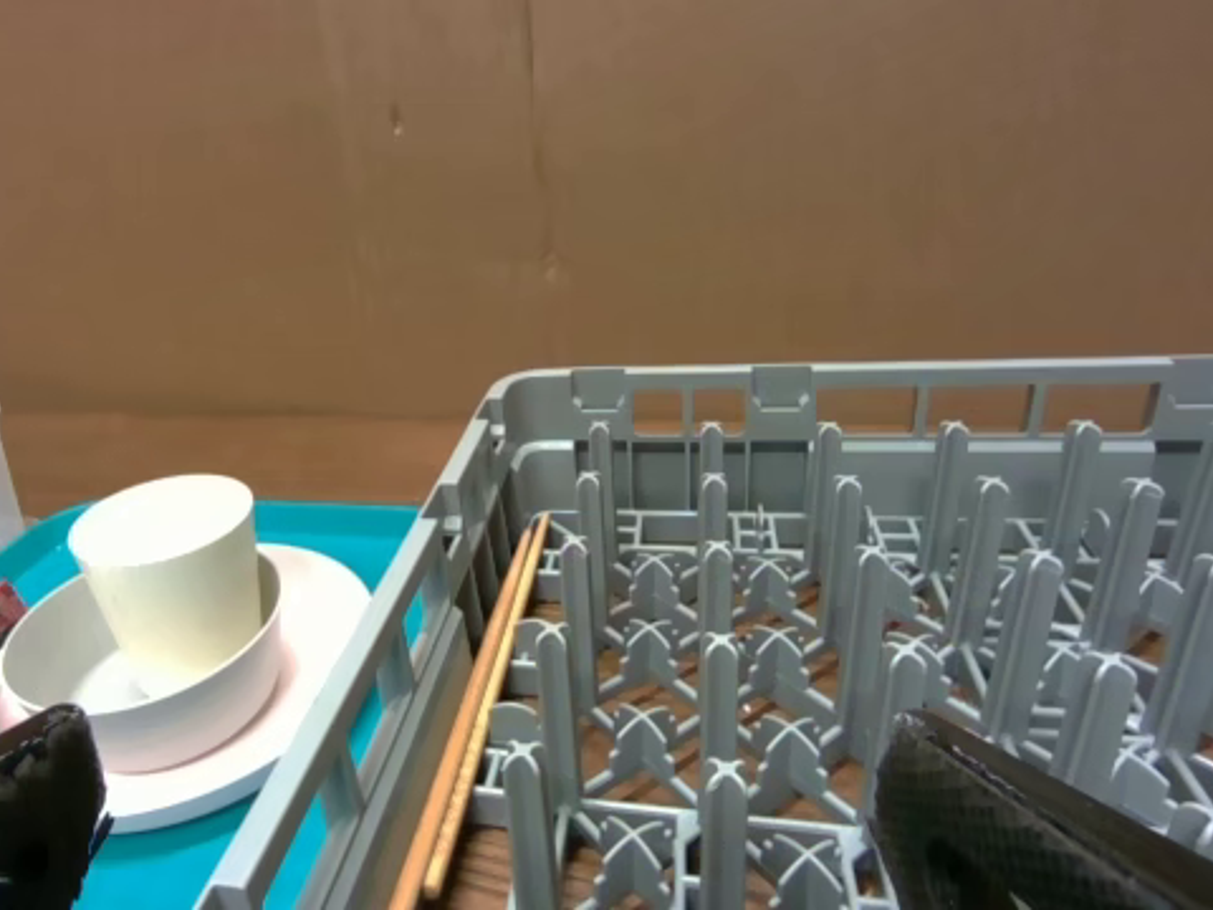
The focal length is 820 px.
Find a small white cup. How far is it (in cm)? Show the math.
Location: (165, 539)
Edge pixels: (102, 613), (254, 538)
Span in the image = sqrt((254 - 102)^2 + (613 - 538)^2) = 169 px
Real span ≈ 7.0 cm
Depth = focal length * real span / span in the image = 820 * 7.0 / 169 = 34.0 cm
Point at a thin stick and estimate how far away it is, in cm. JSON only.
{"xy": [529, 570], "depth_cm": 41.2}
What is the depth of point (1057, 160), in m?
0.481
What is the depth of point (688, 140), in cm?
53.2
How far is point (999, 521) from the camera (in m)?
0.322
